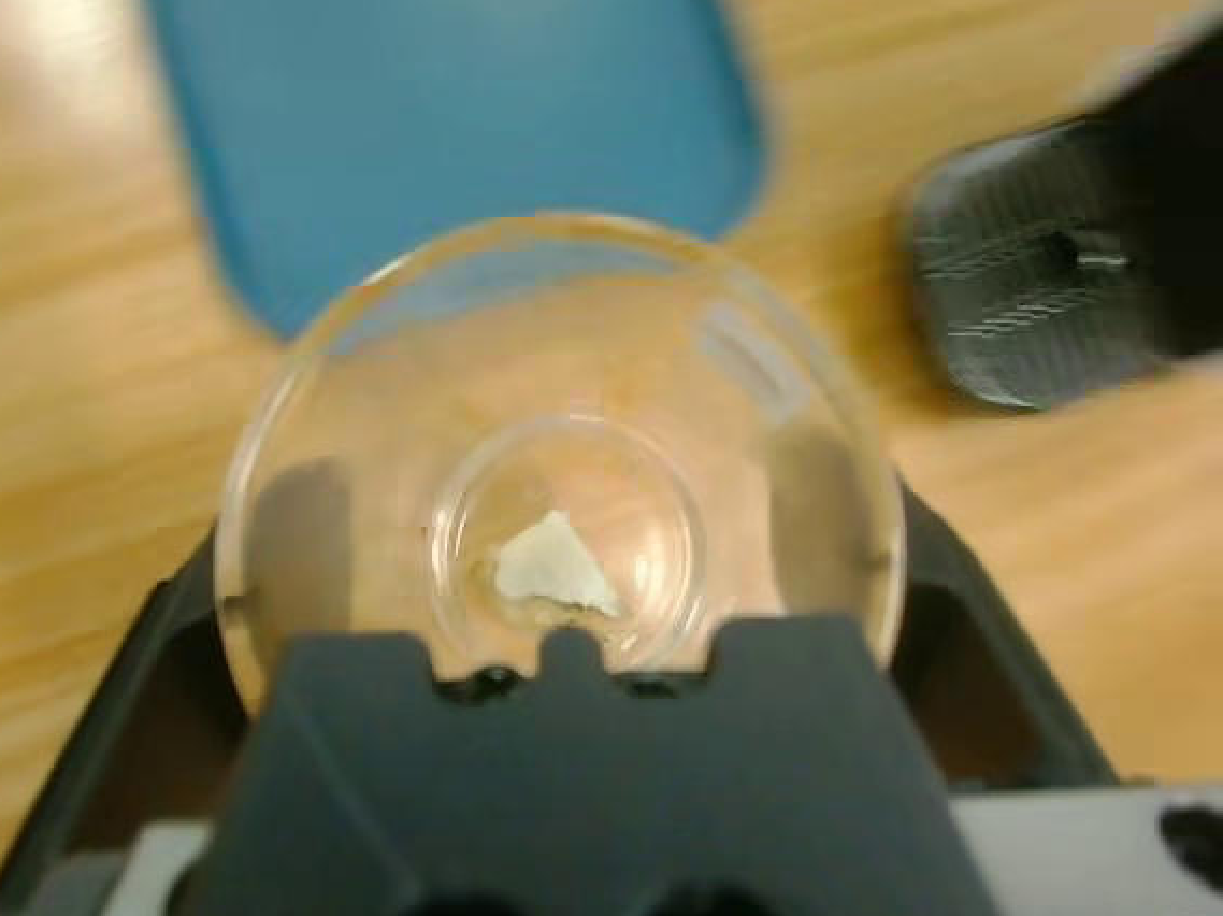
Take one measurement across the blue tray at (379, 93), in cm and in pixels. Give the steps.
Actual size ≈ 17.0 cm
Opposite edges: (188, 144), (721, 19)
Apparent size = √((721 - 188)² + (144 - 19)²) = 547 px
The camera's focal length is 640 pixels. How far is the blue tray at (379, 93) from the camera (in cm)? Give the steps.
Distance = focal length · actual size / apparent size = 640 · 17.0 / 547 = 19.9 cm
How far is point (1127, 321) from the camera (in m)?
0.191
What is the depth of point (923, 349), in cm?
21.0
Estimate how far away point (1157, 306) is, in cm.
19.2
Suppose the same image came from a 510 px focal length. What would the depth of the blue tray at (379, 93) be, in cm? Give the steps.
Distance = focal length · actual size / apparent size = 510 · 17.0 / 547 = 15.9 cm
